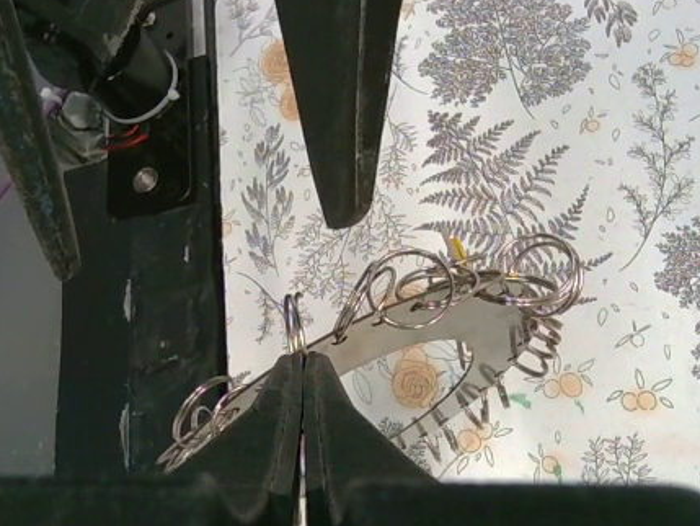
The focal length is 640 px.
Question: Need depth of the point at (x=126, y=386) from the camera.
(A) 410mm (B) 189mm
Answer: (A)

Question: Distance between the point at (x=38, y=177) and the point at (x=230, y=291) please
(A) 156mm (B) 37mm (C) 76mm (D) 319mm
Answer: (D)

Question: Depth to the point at (x=539, y=44), please.
(A) 1360mm (B) 421mm (C) 2444mm (D) 757mm
Answer: (B)

Question: Quick one: depth of the point at (x=160, y=227)?
(A) 44mm (B) 96mm (C) 451mm (D) 208mm
Answer: (C)

Question: Determine whether the point at (x=38, y=177) is located at a distance greater than 50mm from the camera.
(A) Yes (B) No
Answer: (A)

Question: depth from camera for the point at (x=558, y=458)
(A) 332mm (B) 536mm
Answer: (A)

Question: please estimate depth for the point at (x=444, y=159)
(A) 409mm (B) 836mm (C) 200mm (D) 98mm
Answer: (A)

Question: how far away is the point at (x=230, y=291) from the camera in this shot
(A) 2335mm (B) 738mm (C) 1313mm (D) 415mm
Answer: (D)

